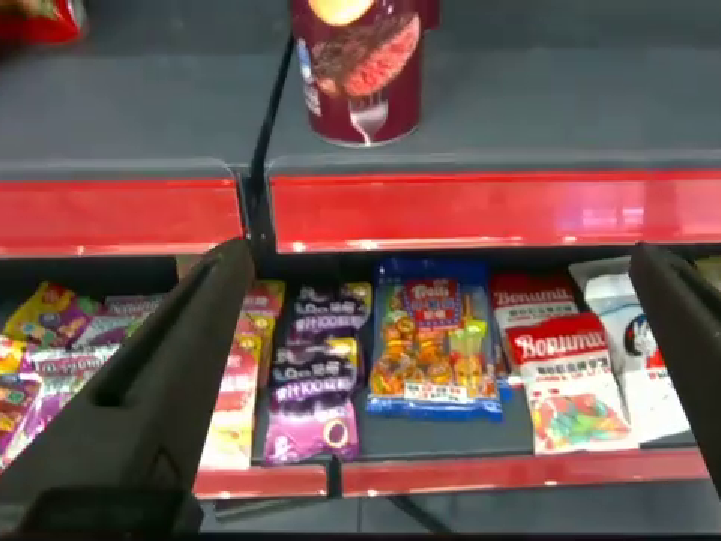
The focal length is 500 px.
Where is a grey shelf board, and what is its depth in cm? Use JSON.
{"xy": [141, 99], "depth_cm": 30.5}
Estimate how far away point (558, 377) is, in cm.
59.9
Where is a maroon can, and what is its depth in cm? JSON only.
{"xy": [358, 35], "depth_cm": 22.4}
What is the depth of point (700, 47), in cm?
35.6
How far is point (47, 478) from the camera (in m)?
0.065
